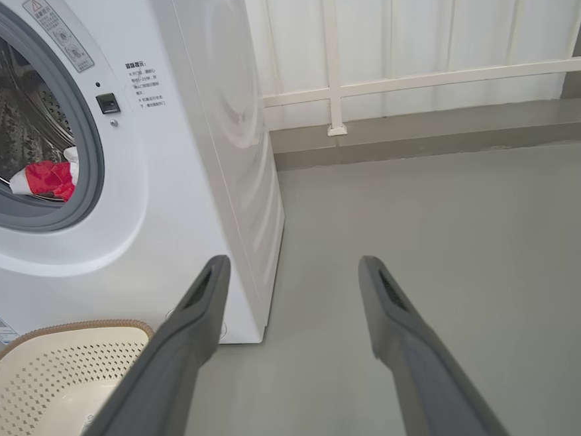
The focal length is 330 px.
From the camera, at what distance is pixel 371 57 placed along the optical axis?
1078mm

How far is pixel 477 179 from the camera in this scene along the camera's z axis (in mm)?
908

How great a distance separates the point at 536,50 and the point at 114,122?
129.2 centimetres

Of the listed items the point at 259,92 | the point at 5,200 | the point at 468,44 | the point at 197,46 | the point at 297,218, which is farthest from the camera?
the point at 468,44

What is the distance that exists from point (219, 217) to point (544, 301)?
57.0cm

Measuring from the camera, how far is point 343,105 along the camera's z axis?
1225mm

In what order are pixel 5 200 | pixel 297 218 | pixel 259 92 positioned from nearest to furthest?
pixel 5 200 < pixel 259 92 < pixel 297 218

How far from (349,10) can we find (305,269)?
82.4 centimetres

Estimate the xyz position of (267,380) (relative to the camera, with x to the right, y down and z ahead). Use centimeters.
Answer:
(-3.9, 26.3, 53.4)

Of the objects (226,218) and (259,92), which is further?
(259,92)

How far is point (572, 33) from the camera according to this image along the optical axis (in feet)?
3.304

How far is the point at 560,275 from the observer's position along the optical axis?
60.3 centimetres

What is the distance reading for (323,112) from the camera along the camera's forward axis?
1.181 m

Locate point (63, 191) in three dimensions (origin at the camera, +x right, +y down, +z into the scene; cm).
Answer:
(-35.8, -4.2, 49.7)

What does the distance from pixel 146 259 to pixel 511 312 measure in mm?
604

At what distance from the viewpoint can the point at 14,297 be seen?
546 mm

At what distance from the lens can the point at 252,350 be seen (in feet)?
1.916

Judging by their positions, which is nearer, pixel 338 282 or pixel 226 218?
pixel 226 218

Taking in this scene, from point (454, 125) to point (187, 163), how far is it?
39.52 inches

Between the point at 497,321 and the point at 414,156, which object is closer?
the point at 497,321

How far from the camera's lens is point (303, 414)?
0.480 meters

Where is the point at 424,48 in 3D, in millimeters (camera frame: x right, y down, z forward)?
(437, -558, 1058)

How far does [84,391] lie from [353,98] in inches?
45.70
